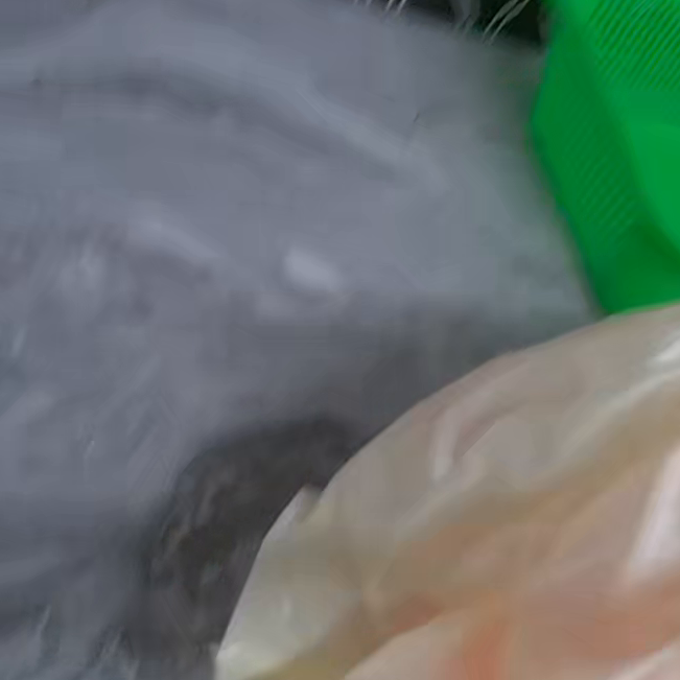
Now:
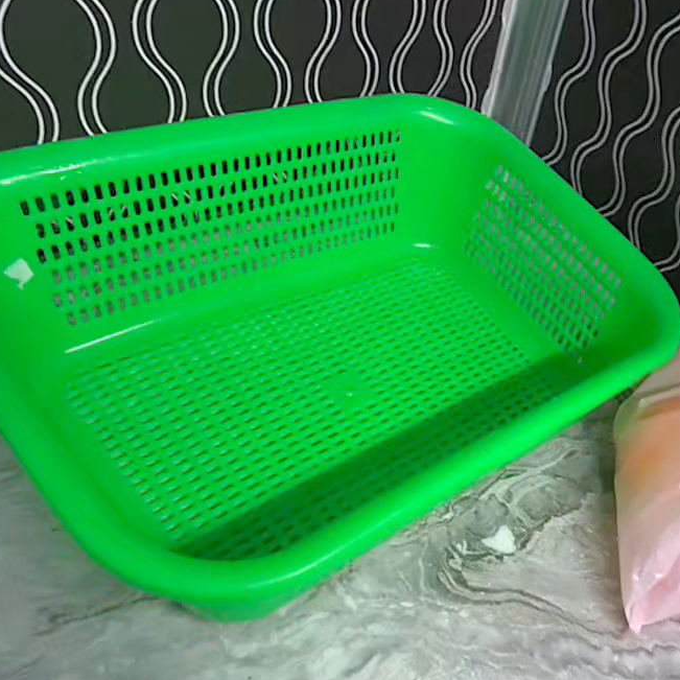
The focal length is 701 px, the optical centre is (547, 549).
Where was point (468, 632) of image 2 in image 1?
out of view
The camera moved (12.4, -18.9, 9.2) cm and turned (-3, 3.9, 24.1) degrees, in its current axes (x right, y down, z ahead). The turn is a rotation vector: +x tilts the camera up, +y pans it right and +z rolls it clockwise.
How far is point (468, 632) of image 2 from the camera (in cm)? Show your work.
Same point in image 1: out of view, so can't triangulate
Depth: about 40.2 cm
